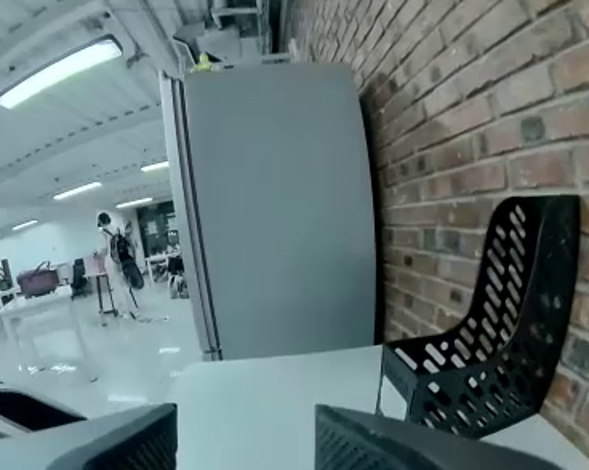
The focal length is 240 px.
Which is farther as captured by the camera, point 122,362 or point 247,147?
point 122,362

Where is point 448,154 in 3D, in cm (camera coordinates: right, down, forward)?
(31.5, -17.3, 47.6)

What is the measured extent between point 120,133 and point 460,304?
4.007m

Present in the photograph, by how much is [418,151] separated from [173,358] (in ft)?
7.371

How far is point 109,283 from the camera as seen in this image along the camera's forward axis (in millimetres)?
2928

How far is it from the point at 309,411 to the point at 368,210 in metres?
0.540

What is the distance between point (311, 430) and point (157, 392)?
5.587 ft

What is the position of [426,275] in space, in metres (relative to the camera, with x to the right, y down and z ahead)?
(0.327, 0.088, 0.573)

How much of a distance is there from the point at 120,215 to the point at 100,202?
1.463 feet

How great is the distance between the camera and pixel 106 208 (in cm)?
340.9

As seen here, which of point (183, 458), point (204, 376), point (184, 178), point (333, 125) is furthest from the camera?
point (333, 125)

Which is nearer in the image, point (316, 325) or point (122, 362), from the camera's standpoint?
point (316, 325)

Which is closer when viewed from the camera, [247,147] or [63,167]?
[247,147]

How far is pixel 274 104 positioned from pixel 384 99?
0.308m

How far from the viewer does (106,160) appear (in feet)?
11.078

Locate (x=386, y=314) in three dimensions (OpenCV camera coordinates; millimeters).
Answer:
(312, 249, 766)

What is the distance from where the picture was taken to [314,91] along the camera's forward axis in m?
0.664

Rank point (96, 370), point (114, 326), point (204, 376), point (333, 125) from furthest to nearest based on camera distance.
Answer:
point (114, 326)
point (96, 370)
point (333, 125)
point (204, 376)

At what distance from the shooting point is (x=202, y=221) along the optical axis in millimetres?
620

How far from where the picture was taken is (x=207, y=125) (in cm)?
61.8

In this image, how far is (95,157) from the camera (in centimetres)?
328.6

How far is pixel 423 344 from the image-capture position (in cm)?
28.3

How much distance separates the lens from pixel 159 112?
278.2cm
